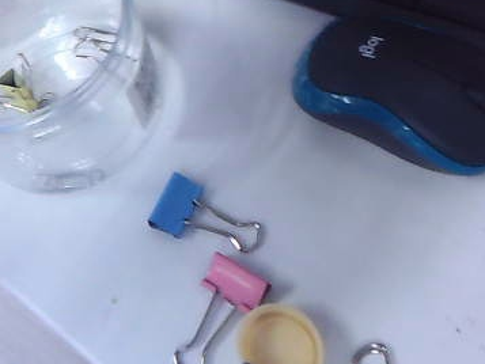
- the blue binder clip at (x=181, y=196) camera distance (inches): 10.9
